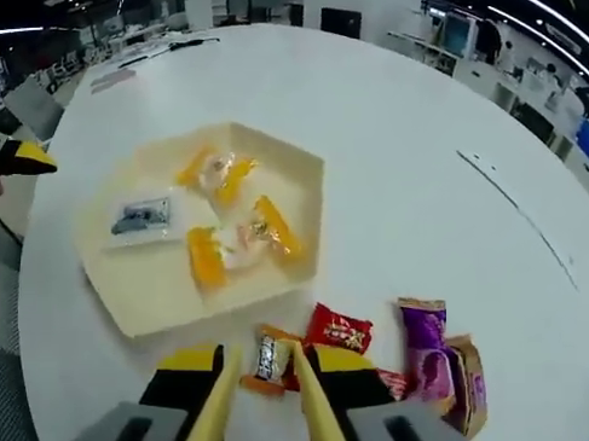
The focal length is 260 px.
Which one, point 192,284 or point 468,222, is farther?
point 468,222

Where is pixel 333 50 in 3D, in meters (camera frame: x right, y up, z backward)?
(0.140, 0.556, -0.693)

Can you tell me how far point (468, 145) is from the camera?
0.342m

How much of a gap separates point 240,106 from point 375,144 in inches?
8.04

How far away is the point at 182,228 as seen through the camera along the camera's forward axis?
0.183m

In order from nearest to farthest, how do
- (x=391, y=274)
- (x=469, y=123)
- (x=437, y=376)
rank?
(x=437, y=376) < (x=391, y=274) < (x=469, y=123)

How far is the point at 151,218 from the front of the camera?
7.22 inches

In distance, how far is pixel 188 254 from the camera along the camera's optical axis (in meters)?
0.175

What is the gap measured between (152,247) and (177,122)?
22.6 centimetres

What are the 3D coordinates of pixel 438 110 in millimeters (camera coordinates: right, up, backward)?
(296, 224, -424)

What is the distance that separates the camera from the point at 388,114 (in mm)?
370

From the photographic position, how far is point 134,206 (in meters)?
0.188

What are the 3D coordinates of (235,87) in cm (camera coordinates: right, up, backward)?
(-10.2, 24.5, -41.2)

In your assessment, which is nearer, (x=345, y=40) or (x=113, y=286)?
(x=113, y=286)

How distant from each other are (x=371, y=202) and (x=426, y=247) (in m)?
0.066

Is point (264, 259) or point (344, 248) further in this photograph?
point (344, 248)

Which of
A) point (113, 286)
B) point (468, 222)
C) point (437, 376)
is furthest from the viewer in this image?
point (468, 222)

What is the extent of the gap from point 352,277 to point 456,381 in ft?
0.360

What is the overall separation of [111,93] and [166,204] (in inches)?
21.14

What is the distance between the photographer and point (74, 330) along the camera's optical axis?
12.8 cm

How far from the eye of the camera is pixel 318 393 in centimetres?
6.7

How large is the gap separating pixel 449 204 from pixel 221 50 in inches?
31.05

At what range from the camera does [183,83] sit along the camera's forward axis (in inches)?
17.33
